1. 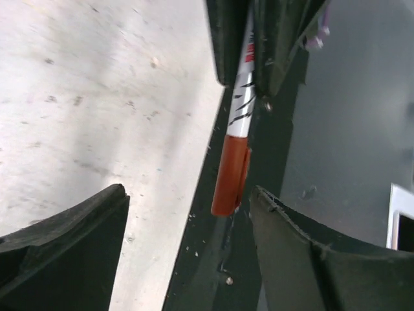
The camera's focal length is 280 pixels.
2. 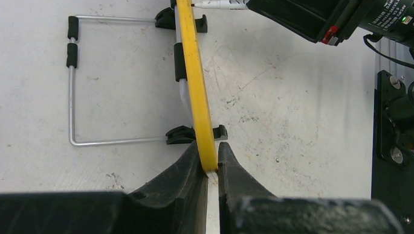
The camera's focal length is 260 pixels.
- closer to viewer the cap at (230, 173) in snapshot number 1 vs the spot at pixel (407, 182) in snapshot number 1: The cap at (230, 173) in snapshot number 1.
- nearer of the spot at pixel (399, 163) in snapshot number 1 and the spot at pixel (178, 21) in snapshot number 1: The spot at pixel (178, 21) in snapshot number 1.
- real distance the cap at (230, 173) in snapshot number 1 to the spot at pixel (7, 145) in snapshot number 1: 215mm.
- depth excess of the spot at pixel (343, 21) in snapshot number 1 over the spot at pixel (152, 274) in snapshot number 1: 234mm.
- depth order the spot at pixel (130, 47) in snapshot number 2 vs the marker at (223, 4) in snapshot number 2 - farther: The spot at pixel (130, 47) in snapshot number 2.
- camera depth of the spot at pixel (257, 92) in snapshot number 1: 126mm.
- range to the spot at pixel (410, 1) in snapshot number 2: 219mm.
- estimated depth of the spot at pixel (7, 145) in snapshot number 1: 239mm.
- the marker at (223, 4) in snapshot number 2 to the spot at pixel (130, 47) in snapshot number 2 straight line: 127mm.
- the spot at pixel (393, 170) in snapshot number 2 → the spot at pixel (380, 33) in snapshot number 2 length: 290mm.
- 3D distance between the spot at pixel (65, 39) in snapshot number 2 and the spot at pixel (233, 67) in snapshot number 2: 212mm.
